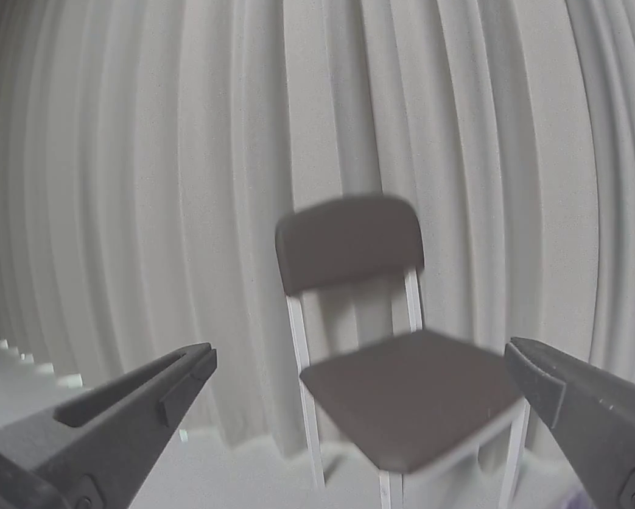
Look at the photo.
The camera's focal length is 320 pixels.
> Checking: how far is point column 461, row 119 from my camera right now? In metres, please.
0.615 m
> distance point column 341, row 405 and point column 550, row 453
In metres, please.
0.700 m
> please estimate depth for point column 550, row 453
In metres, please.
0.699 m
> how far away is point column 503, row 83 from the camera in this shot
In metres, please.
0.545 m
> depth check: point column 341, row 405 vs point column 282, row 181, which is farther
Point column 282, row 181
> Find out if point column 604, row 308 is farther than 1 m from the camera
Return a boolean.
False
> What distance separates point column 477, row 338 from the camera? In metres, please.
0.746 m
